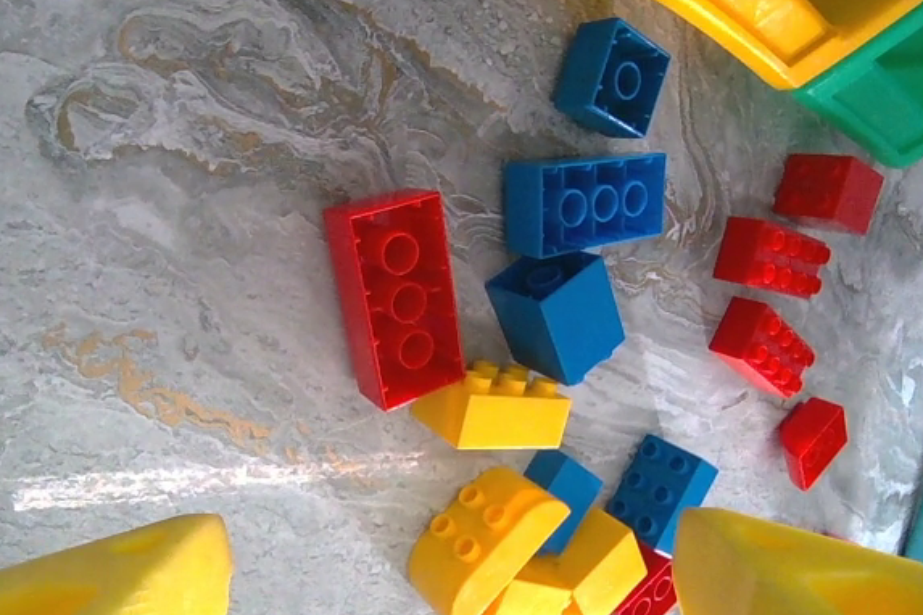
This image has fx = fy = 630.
Input: Avoiding the blue brick near (612, 74): gripper up or down in frame?
Output: down
Input: If you use the red lego near (387, 242) as a reference, is the blue brick near (612, 74) on the left or the right in the photo?
Output: right
Input: As pictured, are the gripper fingers to the left or the right of the yellow brick near (498, 408)?
Output: left
Input: To land on the blue brick near (612, 74), should the red lego near (387, 242) move up or down on screen?
Output: up
Input: To land on the yellow brick near (498, 408), should the blue brick near (612, 74) move up or down on screen?
Output: down
